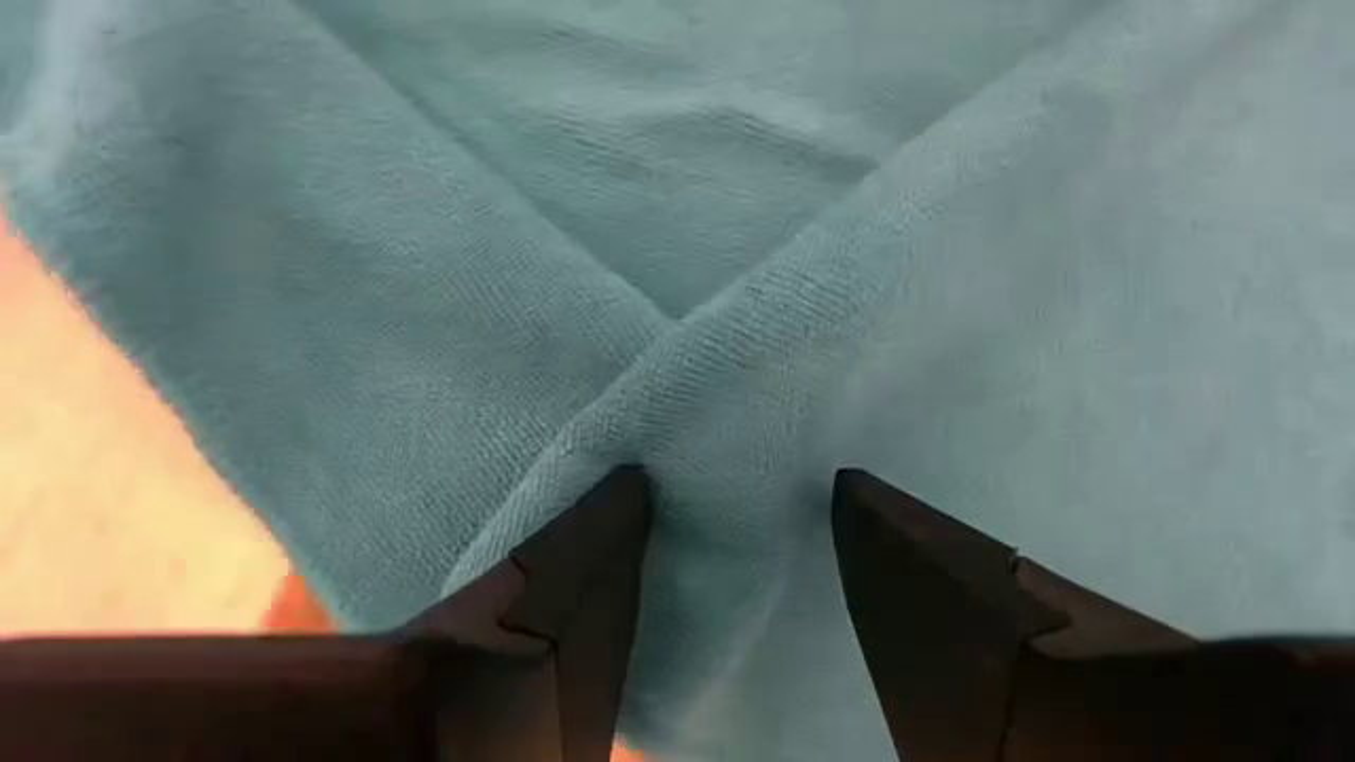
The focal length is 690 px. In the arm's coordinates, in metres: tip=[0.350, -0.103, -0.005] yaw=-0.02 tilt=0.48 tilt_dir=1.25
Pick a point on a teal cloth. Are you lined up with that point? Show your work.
Teal cloth: pixel (496, 246)
Where the gripper would land: (746, 507)
Error right in the picture ≈ -0.040 m
Error up in the picture ≈ 0.042 m
Picture right, in the arm's axes = (cos(yaw), sin(yaw)) = (cos(-0.02), sin(-0.02)) = (1.000, -0.020)
Picture up, in the arm's axes = (-sin(yaw), cos(yaw)) = (0.020, 1.000)
Move = error right × picture right + error up × picture up = -0.040 × (1.000, -0.020) + 0.042 × (0.020, 1.000) = (-0.039, 0.043) m
Goal = tip + move = (0.350, -0.103) + (-0.039, 0.043) = (0.311, -0.060) m
Distance to move = √((-0.039)² + 0.043²) = 0.058 m
Lined up (within 0.02 m)? 0.058 ≥ 0.02, so no
